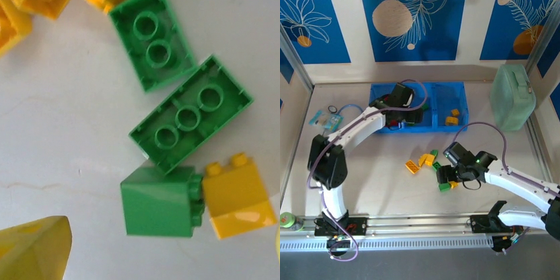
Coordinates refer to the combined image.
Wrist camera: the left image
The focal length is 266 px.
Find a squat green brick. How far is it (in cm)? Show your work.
Position in the image: (158, 209)
Opposite edges: (162, 175), (162, 236)
Size in the image = 236 - 175 = 61 px
Real size ≈ 3.3 cm
Depth = focal length · real size / size in the image = 266 · 3.3 / 61 = 14.4 cm
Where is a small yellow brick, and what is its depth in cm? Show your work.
Position in the image: (239, 199)
Opposite edges: (224, 166), (248, 231)
Size in the image = √((248 - 224)² + (231 - 166)²) = 69 px
Real size ≈ 3.7 cm
Depth = focal length · real size / size in the image = 266 · 3.7 / 69 = 14.3 cm
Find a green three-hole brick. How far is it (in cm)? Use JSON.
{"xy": [190, 114], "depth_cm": 14.4}
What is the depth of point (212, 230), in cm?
17.2
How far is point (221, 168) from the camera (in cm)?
15.7
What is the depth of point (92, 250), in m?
0.20
